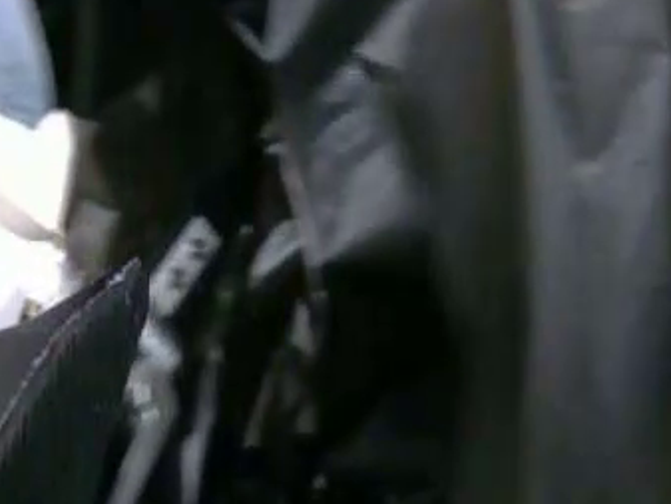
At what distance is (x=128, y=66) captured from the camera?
20.7 cm

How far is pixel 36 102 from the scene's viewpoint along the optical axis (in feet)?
0.63

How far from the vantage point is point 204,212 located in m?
0.22

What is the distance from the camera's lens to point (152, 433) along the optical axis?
190 mm

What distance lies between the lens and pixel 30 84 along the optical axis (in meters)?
0.19

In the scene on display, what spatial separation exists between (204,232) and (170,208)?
12mm

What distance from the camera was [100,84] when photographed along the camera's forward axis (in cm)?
20.3

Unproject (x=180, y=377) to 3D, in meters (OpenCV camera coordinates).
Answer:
(-0.048, 0.029, 0.202)

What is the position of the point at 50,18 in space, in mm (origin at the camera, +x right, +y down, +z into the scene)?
(-79, -48, 182)

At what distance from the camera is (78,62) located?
0.641 ft

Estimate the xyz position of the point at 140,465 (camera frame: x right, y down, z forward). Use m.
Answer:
(-0.056, 0.046, 0.186)

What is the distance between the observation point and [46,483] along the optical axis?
8.4 centimetres

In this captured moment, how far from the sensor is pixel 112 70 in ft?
0.67
